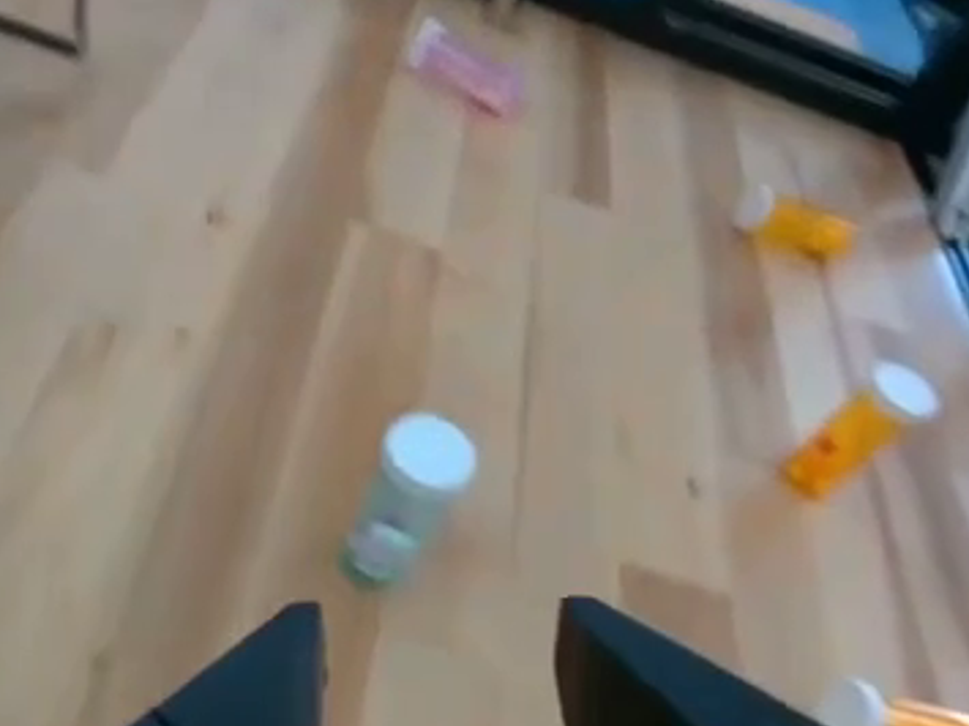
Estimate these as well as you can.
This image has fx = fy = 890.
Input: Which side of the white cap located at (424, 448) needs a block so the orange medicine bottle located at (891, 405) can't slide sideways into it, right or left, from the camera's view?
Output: right
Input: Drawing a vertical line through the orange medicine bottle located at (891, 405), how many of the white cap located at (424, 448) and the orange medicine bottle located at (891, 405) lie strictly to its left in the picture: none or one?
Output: one
